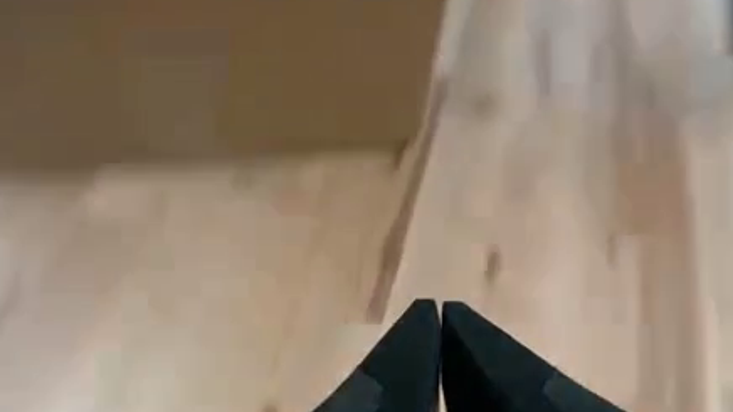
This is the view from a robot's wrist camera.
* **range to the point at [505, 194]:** 31 cm
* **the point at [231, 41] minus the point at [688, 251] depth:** -5 cm
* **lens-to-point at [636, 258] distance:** 29 cm
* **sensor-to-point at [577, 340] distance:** 26 cm
